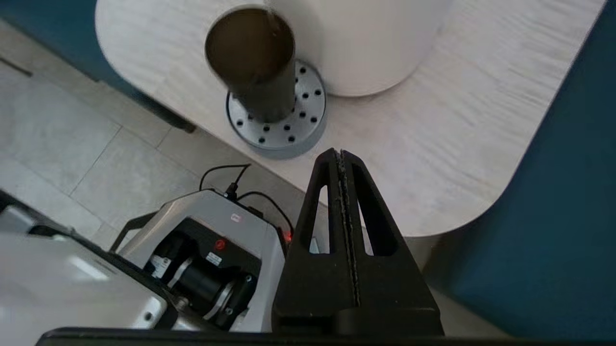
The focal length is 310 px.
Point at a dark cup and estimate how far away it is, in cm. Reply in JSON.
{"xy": [249, 40], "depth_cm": 27.3}
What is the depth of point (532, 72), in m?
0.41
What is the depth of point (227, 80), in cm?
25.2
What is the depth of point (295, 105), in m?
0.36
